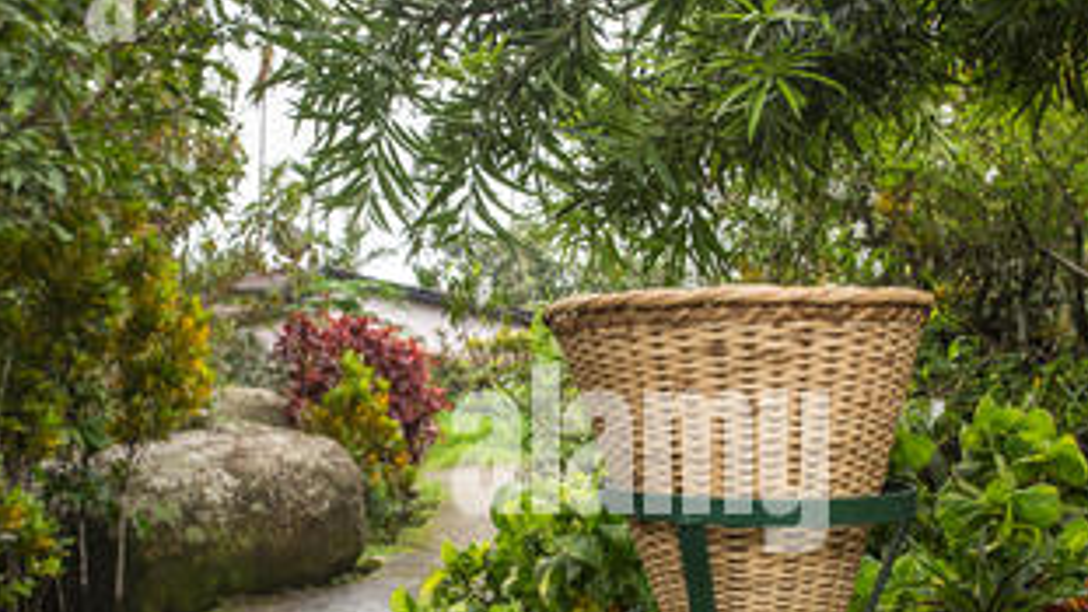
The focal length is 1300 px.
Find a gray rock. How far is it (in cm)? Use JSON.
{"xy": [236, 519], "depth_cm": 457.2}
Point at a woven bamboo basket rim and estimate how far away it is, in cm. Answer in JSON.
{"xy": [739, 299], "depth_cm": 133.4}
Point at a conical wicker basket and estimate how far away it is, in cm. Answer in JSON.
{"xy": [739, 561], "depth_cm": 145.1}
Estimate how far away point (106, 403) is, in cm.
358.5
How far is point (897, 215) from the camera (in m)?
2.882
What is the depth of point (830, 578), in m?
1.477
